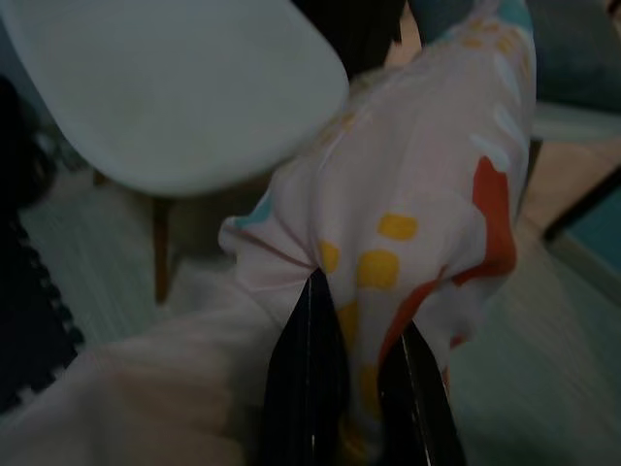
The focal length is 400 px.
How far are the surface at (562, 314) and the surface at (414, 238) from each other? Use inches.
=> 44.2 in.
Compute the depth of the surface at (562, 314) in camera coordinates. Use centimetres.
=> 99.9 cm.
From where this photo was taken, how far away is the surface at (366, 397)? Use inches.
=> 2.9 in.
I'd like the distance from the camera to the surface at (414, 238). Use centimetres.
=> 8.2 cm.
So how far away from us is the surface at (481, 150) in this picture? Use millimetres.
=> 126 mm.
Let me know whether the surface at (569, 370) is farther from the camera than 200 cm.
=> Nope.
